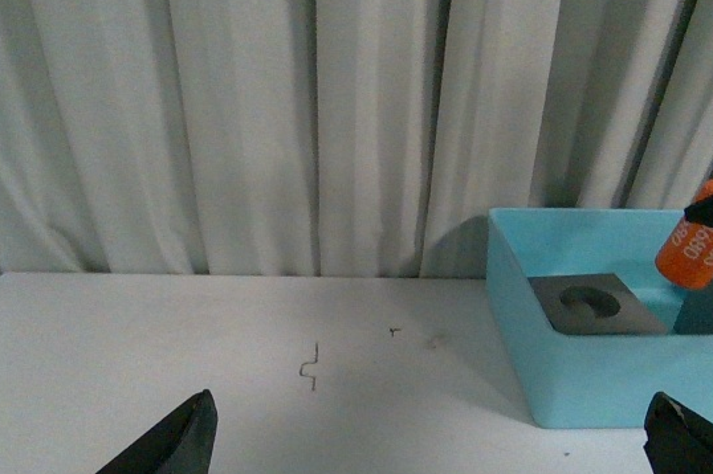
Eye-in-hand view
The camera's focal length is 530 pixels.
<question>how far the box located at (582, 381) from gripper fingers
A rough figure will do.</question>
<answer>About 0.35 m.</answer>
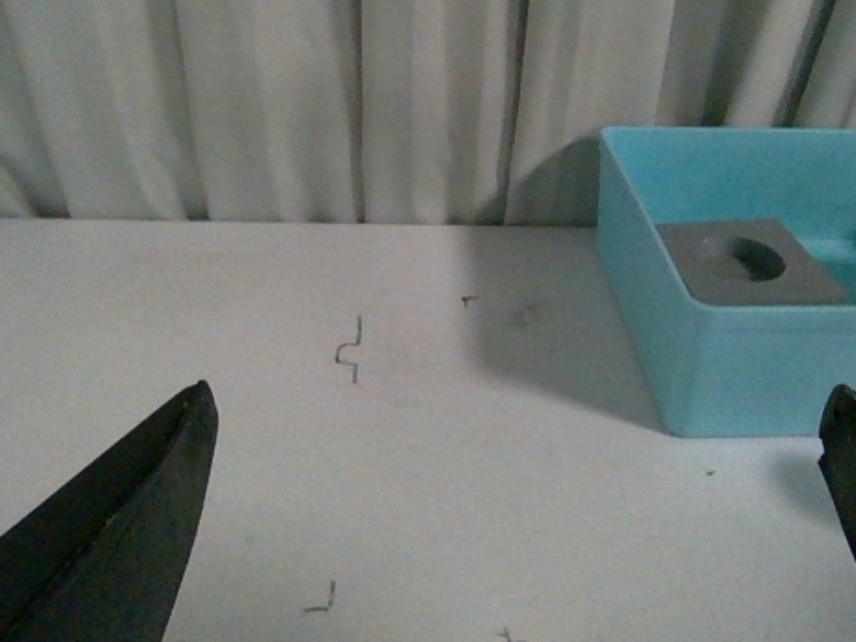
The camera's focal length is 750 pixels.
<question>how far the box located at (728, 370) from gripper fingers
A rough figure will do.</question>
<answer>About 0.34 m.</answer>
